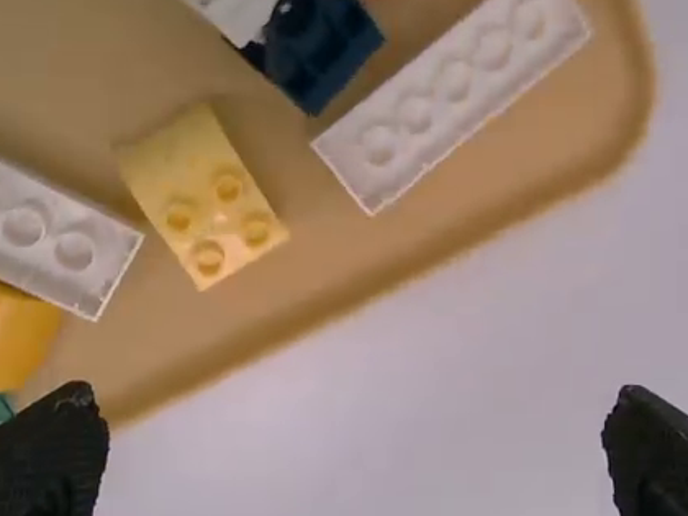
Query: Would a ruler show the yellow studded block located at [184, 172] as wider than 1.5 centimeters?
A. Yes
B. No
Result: A.
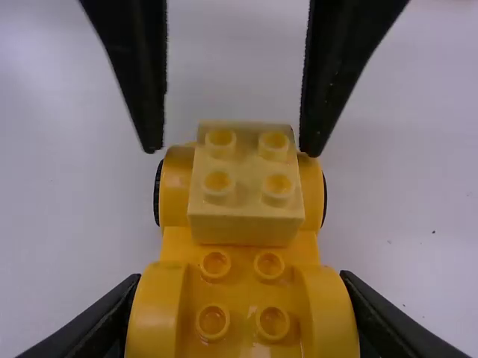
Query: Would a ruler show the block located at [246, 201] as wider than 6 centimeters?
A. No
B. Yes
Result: A.
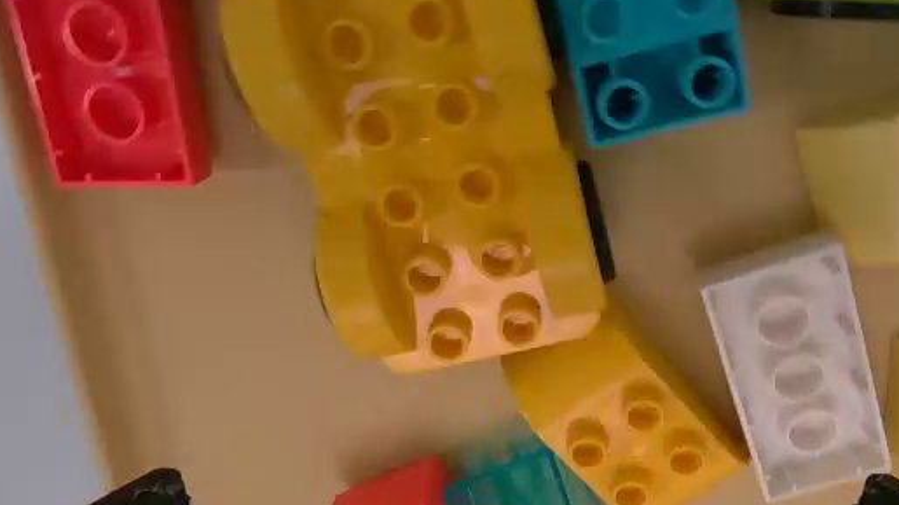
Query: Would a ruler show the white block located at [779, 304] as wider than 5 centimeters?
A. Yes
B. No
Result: B.
